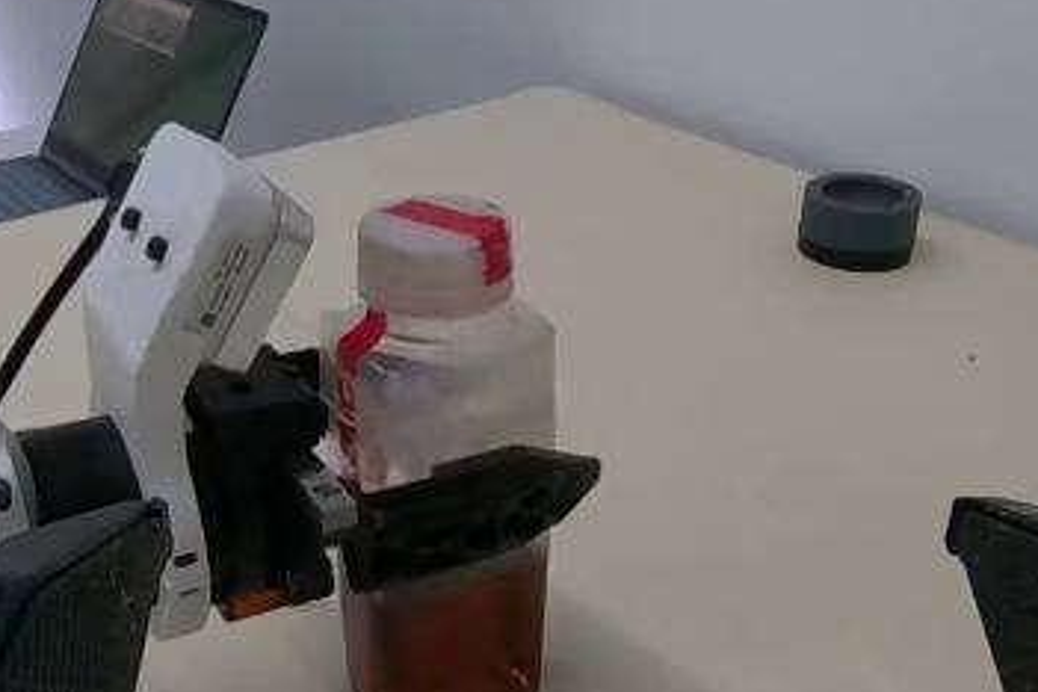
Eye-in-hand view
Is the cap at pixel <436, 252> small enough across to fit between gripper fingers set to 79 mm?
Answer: yes
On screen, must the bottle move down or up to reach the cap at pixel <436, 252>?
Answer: up
